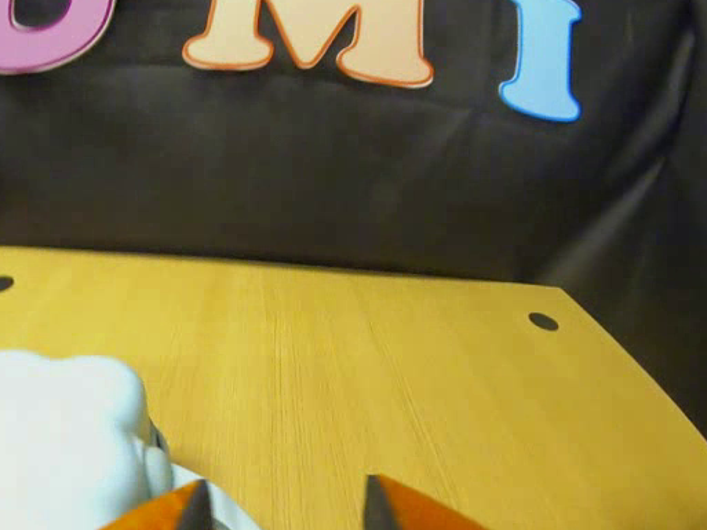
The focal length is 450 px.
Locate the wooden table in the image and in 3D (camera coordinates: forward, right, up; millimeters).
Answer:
[375,383], at (443, 25, -139)

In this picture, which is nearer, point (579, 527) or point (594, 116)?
point (579, 527)

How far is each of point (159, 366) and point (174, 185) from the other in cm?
30.5

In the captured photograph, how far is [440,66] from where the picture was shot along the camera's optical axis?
1.883ft

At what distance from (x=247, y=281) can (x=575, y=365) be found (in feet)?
1.571

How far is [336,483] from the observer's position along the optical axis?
0.309m

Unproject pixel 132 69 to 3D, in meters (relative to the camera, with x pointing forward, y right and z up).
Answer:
(0.474, -0.273, 0.302)

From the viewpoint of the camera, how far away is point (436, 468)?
0.341 metres

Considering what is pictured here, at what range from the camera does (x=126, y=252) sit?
0.608 meters

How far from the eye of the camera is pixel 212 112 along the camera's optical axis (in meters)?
0.533

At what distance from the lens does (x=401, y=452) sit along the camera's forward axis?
0.355 m

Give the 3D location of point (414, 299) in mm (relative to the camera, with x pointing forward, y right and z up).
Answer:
(639, 89, -56)

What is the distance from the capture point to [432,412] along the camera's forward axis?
414 mm

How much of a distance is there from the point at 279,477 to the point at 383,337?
257 millimetres

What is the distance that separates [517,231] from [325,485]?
1.949 ft

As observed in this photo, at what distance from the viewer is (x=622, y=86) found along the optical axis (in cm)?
64.5

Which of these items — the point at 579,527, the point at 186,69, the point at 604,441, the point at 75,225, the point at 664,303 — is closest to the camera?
the point at 579,527

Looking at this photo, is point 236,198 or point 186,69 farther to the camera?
point 236,198
